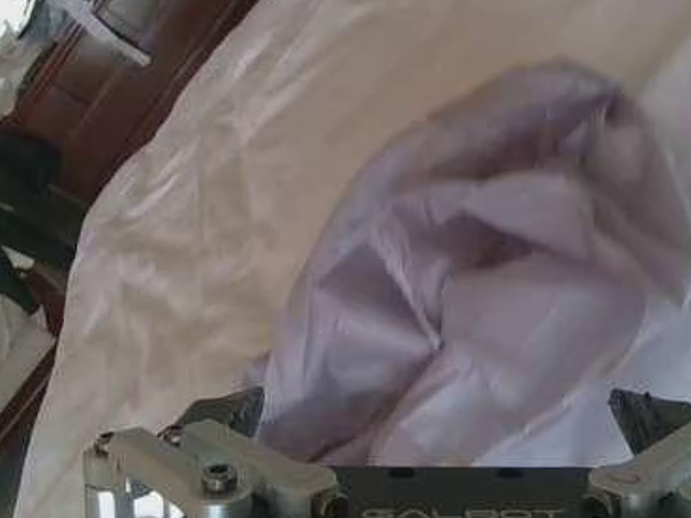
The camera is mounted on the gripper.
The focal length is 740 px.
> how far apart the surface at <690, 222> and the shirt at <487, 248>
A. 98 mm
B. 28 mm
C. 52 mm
A
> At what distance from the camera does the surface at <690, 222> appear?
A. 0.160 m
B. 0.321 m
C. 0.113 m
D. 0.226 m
B
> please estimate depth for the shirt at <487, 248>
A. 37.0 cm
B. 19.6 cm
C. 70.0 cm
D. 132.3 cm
A
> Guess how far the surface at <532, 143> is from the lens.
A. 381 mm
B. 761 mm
A
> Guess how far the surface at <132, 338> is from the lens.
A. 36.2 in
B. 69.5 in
A
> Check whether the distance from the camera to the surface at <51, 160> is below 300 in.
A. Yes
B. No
A
